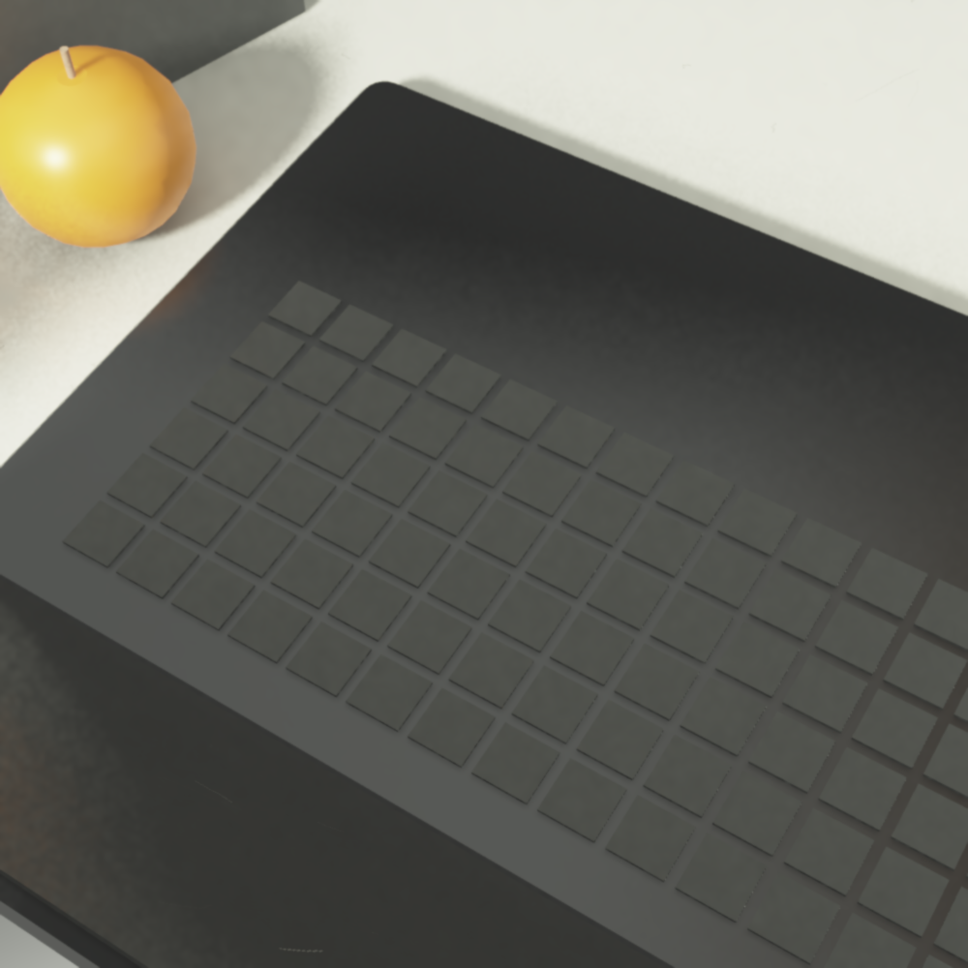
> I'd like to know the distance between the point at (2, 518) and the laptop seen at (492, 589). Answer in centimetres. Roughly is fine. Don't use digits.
Fourteen centimetres
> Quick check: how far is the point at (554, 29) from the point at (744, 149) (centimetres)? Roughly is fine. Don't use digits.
Nine centimetres
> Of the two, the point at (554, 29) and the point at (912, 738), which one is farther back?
The point at (554, 29)
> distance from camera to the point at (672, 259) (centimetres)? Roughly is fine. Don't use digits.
Fifty centimetres
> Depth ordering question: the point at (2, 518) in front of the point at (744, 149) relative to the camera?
Yes
